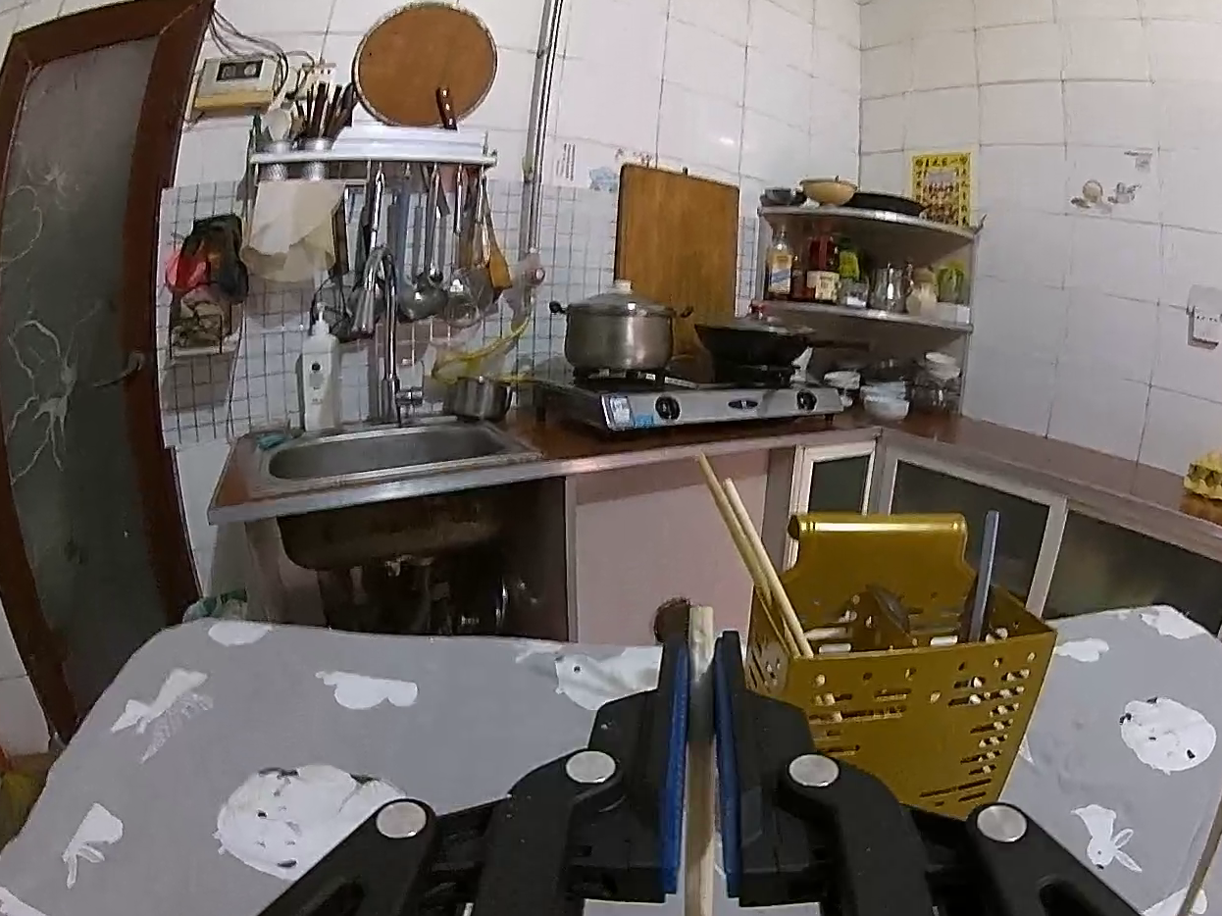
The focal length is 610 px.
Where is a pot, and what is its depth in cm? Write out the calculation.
Pixel: (614, 331)
Endpoints: (567, 326), (673, 326)
Size in the image = 673 - 567 = 106 px
True size ≈ 23.4 cm
Distance from the camera = focal length · true size / size in the image = 610 · 23.4 / 106 = 134.7 cm
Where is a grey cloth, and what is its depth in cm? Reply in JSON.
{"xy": [445, 721], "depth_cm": 36.0}
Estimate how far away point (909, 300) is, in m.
1.816
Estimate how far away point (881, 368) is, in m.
2.114
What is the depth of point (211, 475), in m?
1.075
